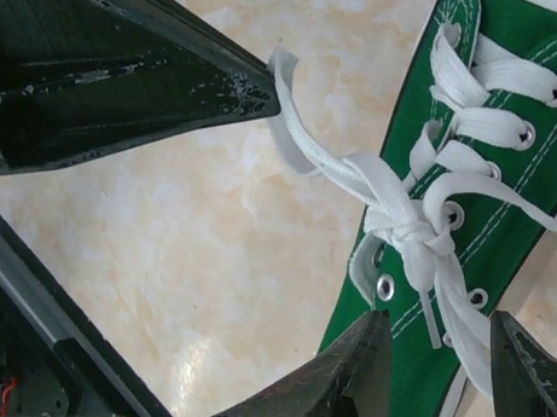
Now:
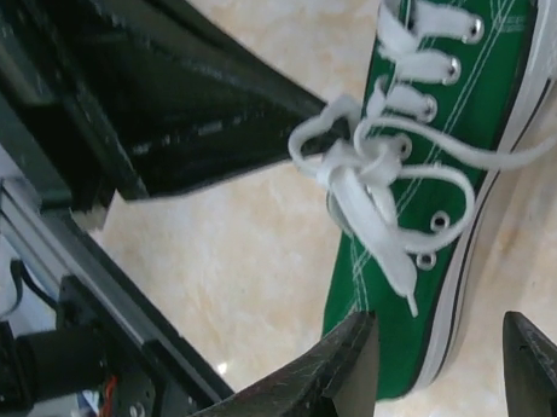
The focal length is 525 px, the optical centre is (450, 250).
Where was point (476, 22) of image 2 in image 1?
out of view
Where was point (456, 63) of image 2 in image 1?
[531, 128]
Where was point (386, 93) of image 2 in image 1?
[436, 146]
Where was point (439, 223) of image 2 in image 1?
[477, 297]
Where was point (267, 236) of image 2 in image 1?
[233, 250]
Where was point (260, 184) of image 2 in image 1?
[230, 189]
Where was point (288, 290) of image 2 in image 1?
[254, 317]
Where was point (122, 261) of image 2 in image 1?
[36, 243]
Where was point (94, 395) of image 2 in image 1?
out of view
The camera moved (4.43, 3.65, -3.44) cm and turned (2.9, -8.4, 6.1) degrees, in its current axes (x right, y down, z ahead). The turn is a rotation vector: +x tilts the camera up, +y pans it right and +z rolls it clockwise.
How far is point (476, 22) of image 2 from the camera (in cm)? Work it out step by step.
Match in image 1: out of view, so can't triangulate
Estimated depth ≈ 19.6 cm
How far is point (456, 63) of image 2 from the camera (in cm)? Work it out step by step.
Match in image 1: (531, 128)
Lens distortion: small
With the camera's turn undone = (531, 128) rotated by (-2.9, 8.4, -6.1) degrees = (598, 140)
Disparity in x = 598 - 456 = 142 px
Pixels from centre = 598 - 450 = 148 px
Depth = (focal length · move right - pixels from centre · move ahead) / disparity = (525 · 4.43 - 148 · (-3.44)) / 142 = (2325.75 - (-509.12)) / 142 = 2834.87 / 142 = 20.0 cm
